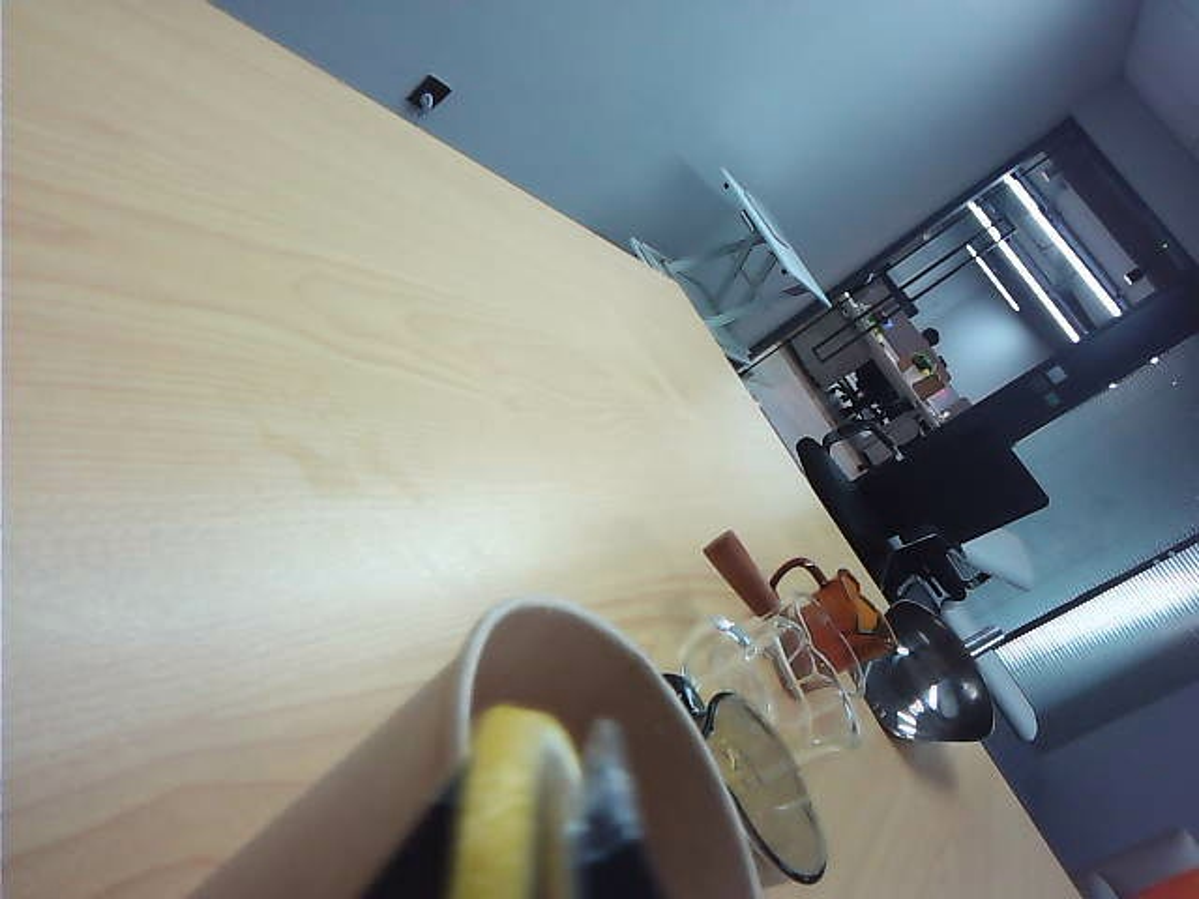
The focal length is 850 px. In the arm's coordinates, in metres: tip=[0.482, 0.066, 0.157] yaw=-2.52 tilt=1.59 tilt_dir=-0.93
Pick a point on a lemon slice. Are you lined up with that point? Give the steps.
Lemon slice: at (518, 804)
Spot straight below the gripper: (532, 792)
Offset right in the picture ≈ -0.004 m
Offset up in the picture ≈ -0.006 m
Picture right, in the arm's axes = (cos(yaw), sin(yaw)) = (cos(-2.52), sin(-2.52)) = (-0.813, -0.582)
Picture up, in the arm's axes = (-sin(yaw), cos(yaw)) = (0.582, -0.813)
Move = offset right × picture right + offset up × picture up = -0.004 × (-0.813, -0.582) + (-0.006) × (0.582, -0.813) = (0.000, 0.007) m
Goal = tip + move = (0.482, 0.066) + (0.000, 0.007) = (0.482, 0.073) m
Distance to move = √(0.000² + 0.007²) = 0.007 m
Lined up (within 0.02 m)? 0.007 < 0.02, so yes
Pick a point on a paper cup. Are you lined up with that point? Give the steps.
Paper cup: at (538, 654)
Spot straight below the gripper: (532, 792)
Offset right in the picture ≈ 0.014 m
Offset up in the picture ≈ 0.052 m
Picture right, in the arm's axes = (cos(yaw), sin(yaw)) = (cos(-2.52), sin(-2.52)) = (-0.813, -0.582)
Picture up, in the arm's axes = (-sin(yaw), cos(yaw)) = (0.582, -0.813)
Move = offset right × picture right + offset up × picture up = 0.014 × (-0.813, -0.582) + 0.052 × (0.582, -0.813) = (0.019, -0.050) m
Goal = tip + move = (0.482, 0.066) + (0.019, -0.050) = (0.501, 0.016) m
Distance to move = √(0.019² + (-0.050)²) = 0.053 m
Lined up (within 0.02 m)? 0.053 ≥ 0.02, so no
